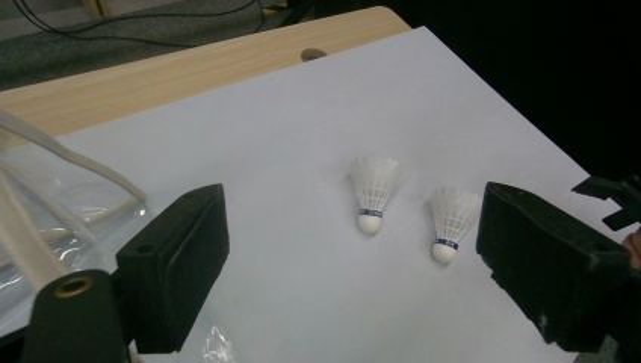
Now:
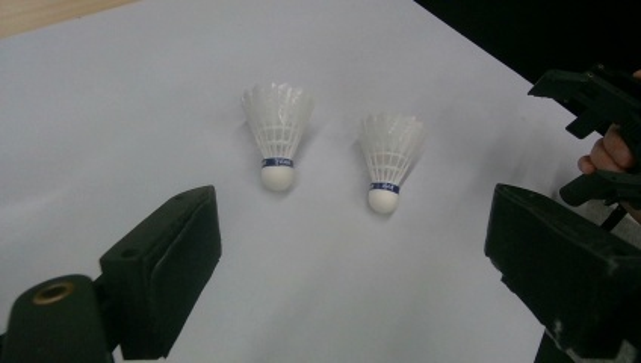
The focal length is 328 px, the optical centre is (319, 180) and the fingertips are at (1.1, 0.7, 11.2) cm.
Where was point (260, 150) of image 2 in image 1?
[359, 200]
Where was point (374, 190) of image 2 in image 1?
[438, 244]
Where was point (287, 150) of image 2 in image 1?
[380, 205]
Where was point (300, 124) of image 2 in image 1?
[391, 187]
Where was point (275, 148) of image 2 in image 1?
[372, 203]
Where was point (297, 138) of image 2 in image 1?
[387, 196]
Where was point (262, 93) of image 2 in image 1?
[369, 162]
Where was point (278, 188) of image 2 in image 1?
[369, 231]
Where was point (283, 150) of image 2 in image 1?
[377, 204]
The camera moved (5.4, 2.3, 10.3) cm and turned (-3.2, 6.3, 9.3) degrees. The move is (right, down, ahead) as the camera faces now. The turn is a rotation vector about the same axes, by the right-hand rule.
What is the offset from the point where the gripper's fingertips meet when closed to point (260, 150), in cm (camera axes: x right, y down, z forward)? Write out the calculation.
Same point in image 1: (359, 200)
Lens distortion: small
Without the rotation = (359, 200) rotated by (3.2, -6.3, -9.3) degrees = (324, 178)
Shift in x = 324 − 260 = 64 px
Pixels from centre = 324 − 319 = 5 px
Depth = (focal length × move right − pixels from centre × move ahead) ÷ shift = (328 × 5.4 − 5 × 10.3) ÷ 64 = (1771.2 − 51.5) ÷ 64 = 1719.7 ÷ 64 = 26.9 cm
Right of the camera = (x − centre x) × depth ÷ focal length = (260 − 319) × 26.9 ÷ 328 = -4.8 cm
Down from the camera = (y − centre y) × depth ÷ focal length = (150 − 180) × 26.9 ÷ 328 = -2.5 cm
Offset = (right, down, depth) − fingertips = (-4.8, -2.5, 26.9) − (1.1, 0.7, 11.2) = (-5.9, -3.2, 15.7) cm
Is that point where the fingertips would close? no
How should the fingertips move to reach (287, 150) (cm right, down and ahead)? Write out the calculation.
Same point in image 1: (380, 205)
Lens distortion: small
Without the rotation = (380, 205) rotated by (3.2, -6.3, -9.3) degrees = (345, 179)
Shift in x = 345 − 287 = 58 px
Pixels from centre = 345 − 319 = 26 px
Depth = (focal length × move right − pixels from centre × move ahead) ÷ shift = (328 × 5.4 − 26 × 10.3) ÷ 58 = (1771.2 − 267.8) ÷ 58 = 1503.4 ÷ 58 = 25.9 cm
Right of the camera = (x − centre x) × depth ÷ focal length = (287 − 319) × 25.9 ÷ 328 = -2.5 cm
Down from the camera = (y − centre y) × depth ÷ focal length = (150 − 180) × 25.9 ÷ 328 = -2.4 cm
Offset = (right, down, depth) − fingertips = (-2.5, -2.4, 25.9) − (1.1, 0.7, 11.2) = (-3.6, -3.1, 14.7) cm
Is that point where the fingertips would close? no
